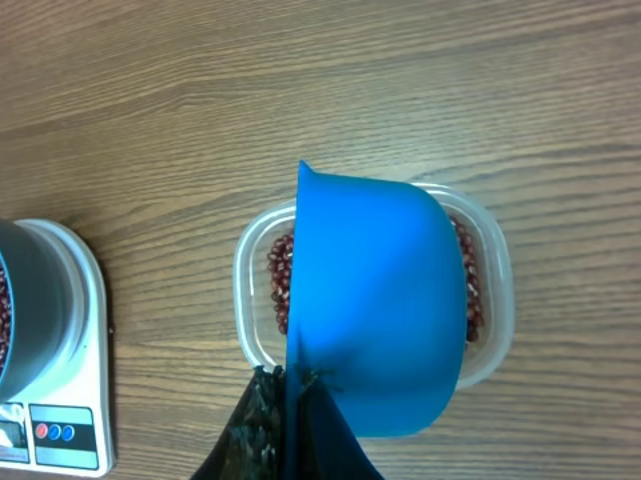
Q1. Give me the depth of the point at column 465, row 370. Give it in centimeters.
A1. 24.3 cm

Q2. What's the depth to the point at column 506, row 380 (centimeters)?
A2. 30.1 cm

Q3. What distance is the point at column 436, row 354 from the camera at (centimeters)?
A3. 9.8 cm

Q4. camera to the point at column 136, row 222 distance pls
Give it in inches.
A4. 14.7 in

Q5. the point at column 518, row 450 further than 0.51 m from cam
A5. Nope

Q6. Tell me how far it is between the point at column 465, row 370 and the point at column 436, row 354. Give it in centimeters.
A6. 16.1 cm

